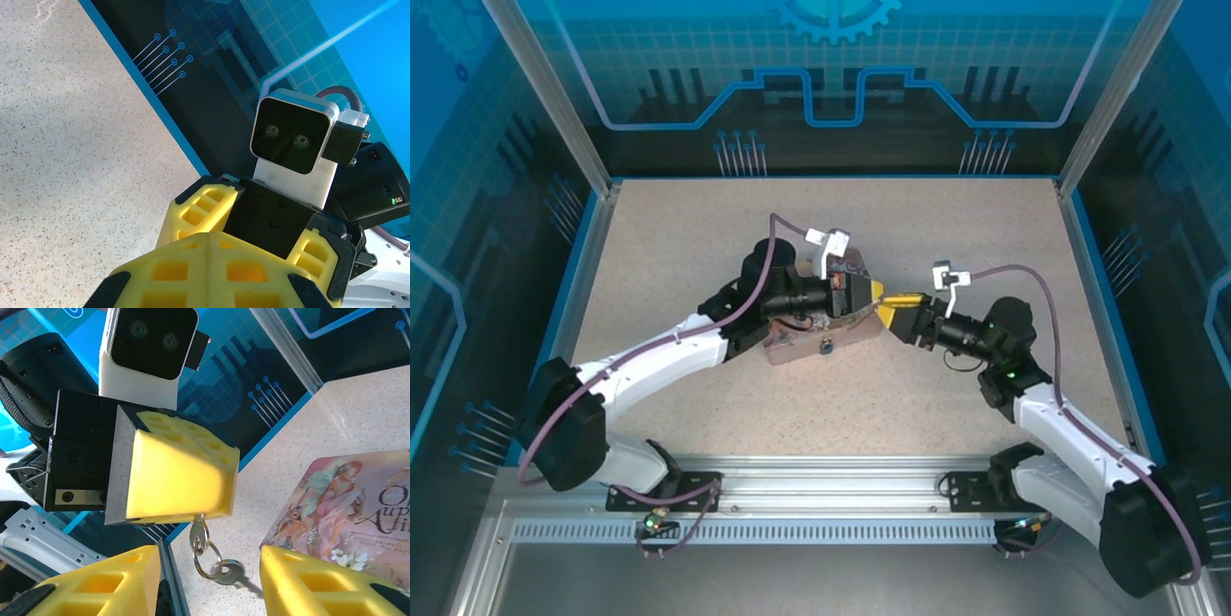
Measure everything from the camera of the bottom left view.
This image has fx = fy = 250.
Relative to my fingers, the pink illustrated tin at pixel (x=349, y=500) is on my right.
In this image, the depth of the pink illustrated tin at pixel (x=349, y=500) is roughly 29.2 cm.
